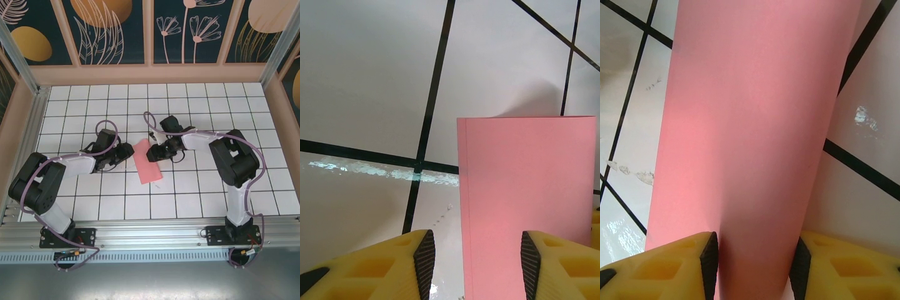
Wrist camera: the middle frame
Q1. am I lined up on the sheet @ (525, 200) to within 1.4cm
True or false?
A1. False.

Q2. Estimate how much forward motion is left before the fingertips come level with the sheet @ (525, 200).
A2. Approx. 0.049m.

